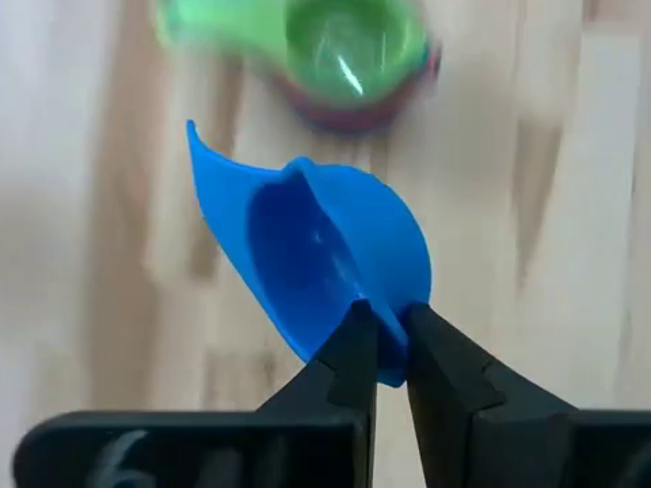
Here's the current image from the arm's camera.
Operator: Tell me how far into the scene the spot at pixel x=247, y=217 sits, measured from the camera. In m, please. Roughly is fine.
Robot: 0.12
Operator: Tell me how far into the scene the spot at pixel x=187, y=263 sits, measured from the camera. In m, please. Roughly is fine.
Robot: 0.28
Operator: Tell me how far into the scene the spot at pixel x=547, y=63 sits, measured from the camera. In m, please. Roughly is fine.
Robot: 0.29
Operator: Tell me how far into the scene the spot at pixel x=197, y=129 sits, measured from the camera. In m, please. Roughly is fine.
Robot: 0.28
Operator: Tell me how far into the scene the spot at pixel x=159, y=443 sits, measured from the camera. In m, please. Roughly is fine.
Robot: 0.04
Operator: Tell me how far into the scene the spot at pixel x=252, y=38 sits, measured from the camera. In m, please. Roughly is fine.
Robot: 0.22
